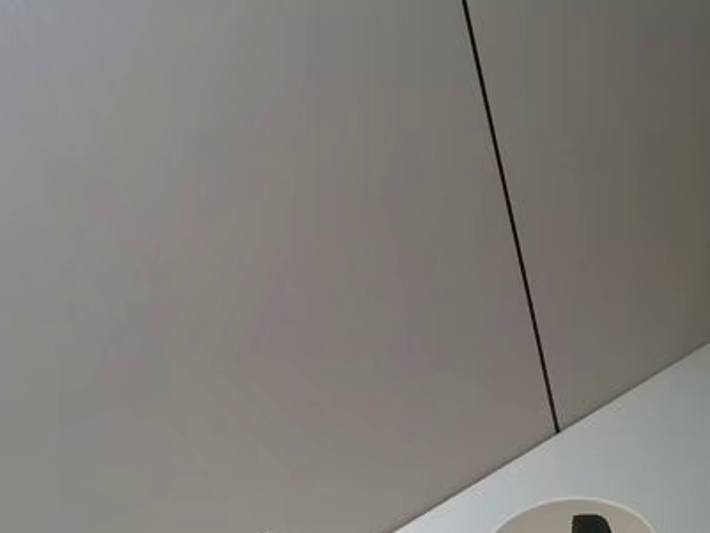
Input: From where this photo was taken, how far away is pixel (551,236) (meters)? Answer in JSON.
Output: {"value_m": 0.594}
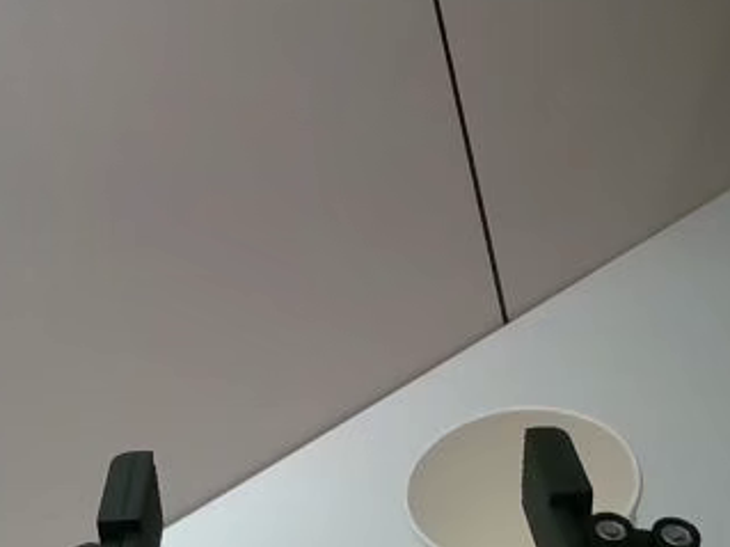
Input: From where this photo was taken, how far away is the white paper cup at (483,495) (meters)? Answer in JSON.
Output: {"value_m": 0.394}
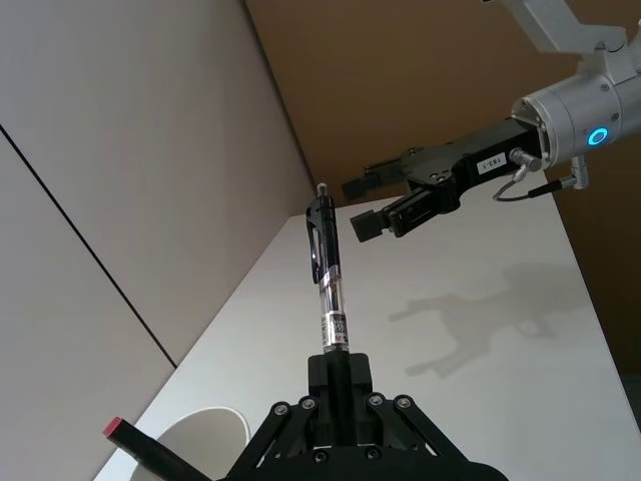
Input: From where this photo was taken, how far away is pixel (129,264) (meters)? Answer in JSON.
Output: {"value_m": 0.507}
